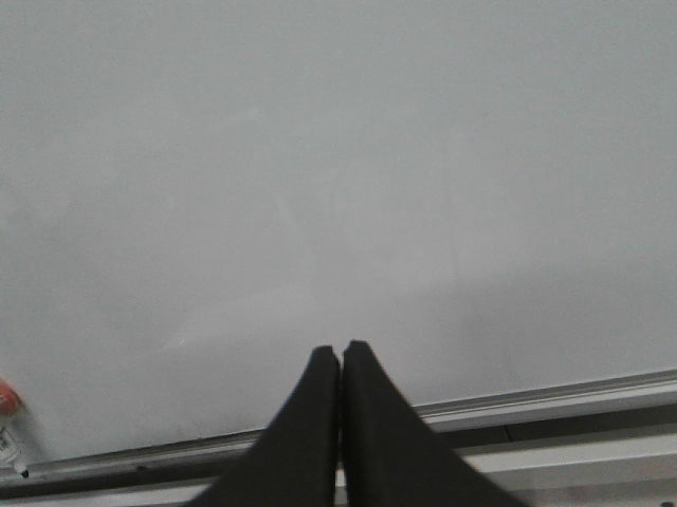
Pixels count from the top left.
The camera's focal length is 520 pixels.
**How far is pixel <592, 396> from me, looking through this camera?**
0.273 m, roughly.

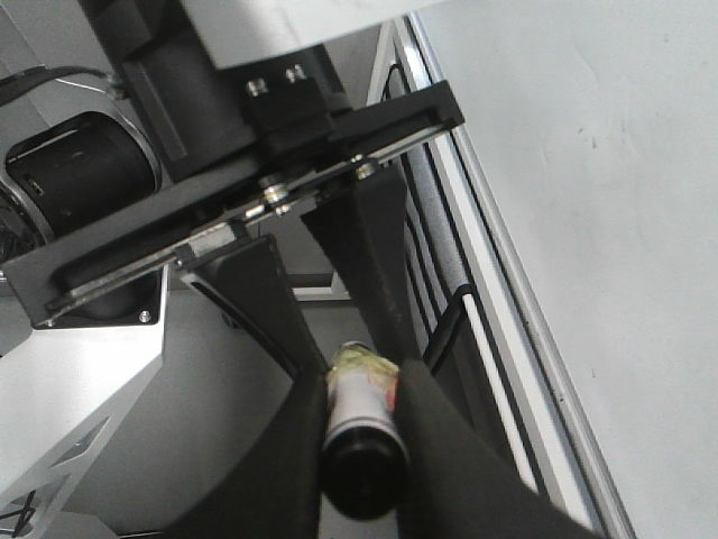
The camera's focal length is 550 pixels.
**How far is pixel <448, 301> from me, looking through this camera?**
0.576 m, roughly.

